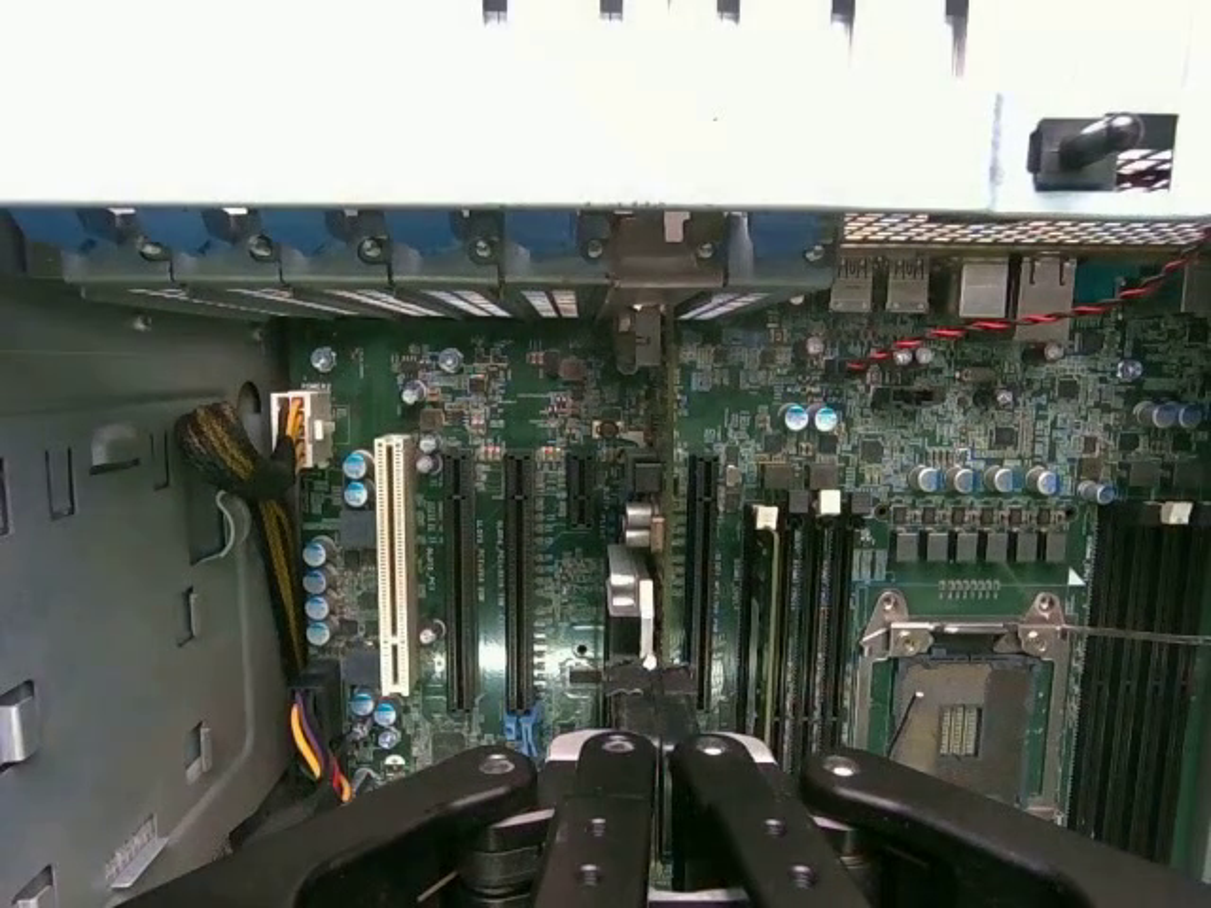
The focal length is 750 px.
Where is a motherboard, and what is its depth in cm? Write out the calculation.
Position in the image: (780, 534)
Opposite edges: (301, 498), (1188, 559)
Size in the image = sqrt((1188 - 301)^2 + (559 - 498)^2) = 889 px
Real size ≈ 30.7 cm
Depth = focal length * real size / size in the image = 750 * 30.7 / 889 = 25.9 cm
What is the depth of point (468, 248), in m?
0.135
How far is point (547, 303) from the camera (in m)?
0.186
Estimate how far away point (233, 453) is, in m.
0.181
